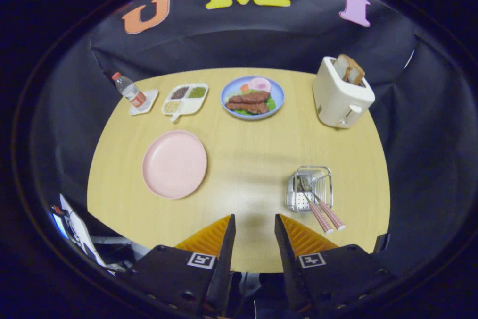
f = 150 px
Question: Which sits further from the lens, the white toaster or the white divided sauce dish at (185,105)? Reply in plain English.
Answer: Farther: the white divided sauce dish

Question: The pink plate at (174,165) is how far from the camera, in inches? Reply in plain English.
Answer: It's 14.7 inches away.

